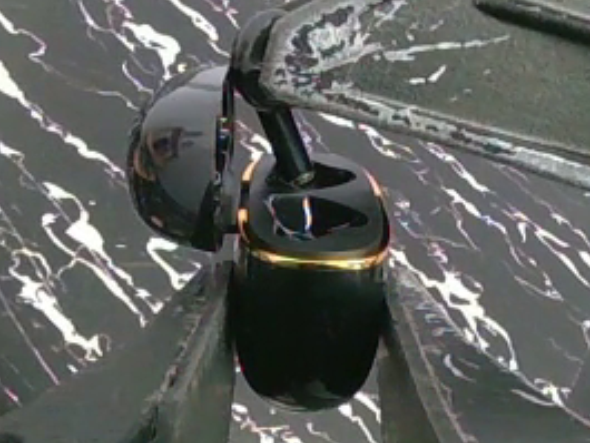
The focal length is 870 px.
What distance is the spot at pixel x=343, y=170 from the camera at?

14 centimeters

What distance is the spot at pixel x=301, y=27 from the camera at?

13 centimeters

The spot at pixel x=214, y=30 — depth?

62 centimeters

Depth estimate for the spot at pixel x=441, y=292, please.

55 centimeters

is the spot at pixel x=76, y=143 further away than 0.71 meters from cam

no

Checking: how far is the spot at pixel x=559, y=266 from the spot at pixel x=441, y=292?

14 centimeters

